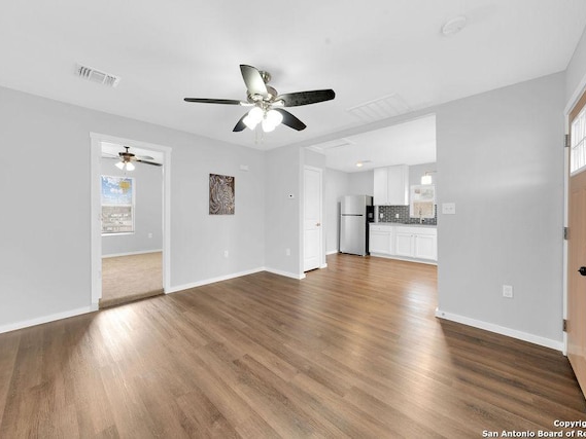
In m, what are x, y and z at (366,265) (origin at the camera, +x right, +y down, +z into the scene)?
(1.68, 1.07, 5.60)

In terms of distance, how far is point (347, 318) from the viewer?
9.29 ft

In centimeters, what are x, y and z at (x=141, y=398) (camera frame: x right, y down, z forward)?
(-99, 118, 159)

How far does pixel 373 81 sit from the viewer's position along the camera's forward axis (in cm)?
240

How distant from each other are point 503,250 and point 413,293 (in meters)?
1.50

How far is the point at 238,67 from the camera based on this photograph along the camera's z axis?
7.13ft

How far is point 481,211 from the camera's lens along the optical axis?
2.58m

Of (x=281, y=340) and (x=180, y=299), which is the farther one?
(x=180, y=299)

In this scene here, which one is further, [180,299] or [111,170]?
[111,170]

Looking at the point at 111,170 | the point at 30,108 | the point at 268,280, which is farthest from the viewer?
the point at 111,170

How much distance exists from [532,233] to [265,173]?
4.17m

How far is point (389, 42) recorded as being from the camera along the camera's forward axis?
184 centimetres

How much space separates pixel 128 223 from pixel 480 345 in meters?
7.96

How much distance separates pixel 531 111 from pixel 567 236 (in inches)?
47.2

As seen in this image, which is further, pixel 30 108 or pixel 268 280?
pixel 268 280

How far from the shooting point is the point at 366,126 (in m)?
3.54

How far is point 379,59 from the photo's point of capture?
6.73 feet

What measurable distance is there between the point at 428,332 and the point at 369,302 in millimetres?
899

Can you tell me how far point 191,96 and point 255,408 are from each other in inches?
117

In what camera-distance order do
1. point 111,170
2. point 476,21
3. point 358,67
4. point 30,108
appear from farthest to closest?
1. point 111,170
2. point 30,108
3. point 358,67
4. point 476,21

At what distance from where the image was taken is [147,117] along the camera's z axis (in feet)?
11.0

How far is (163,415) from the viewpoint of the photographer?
1.46m

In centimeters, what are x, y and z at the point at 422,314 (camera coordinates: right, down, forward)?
(156, 115, 293)
